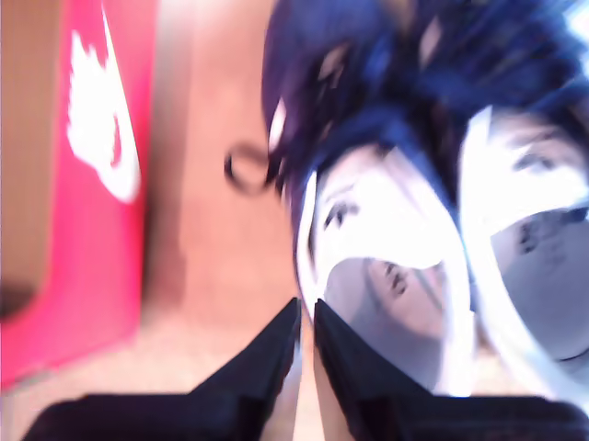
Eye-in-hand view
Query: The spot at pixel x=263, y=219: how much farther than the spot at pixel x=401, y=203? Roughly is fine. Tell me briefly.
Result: by 110 mm
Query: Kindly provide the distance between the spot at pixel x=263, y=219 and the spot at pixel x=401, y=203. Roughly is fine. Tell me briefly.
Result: Close to 131 mm.
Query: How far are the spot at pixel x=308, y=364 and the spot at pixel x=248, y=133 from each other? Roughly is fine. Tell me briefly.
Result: Approximately 166 mm.
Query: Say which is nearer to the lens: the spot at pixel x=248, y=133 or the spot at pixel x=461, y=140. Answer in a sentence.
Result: It looks like the spot at pixel x=461, y=140 is nearer.
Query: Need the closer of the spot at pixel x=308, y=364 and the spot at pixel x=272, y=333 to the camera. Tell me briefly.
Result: Closer: the spot at pixel x=272, y=333
